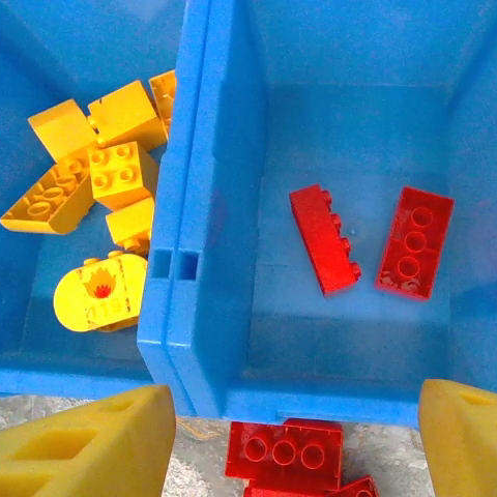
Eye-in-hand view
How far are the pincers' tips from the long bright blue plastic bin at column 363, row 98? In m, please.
around 0.248 metres
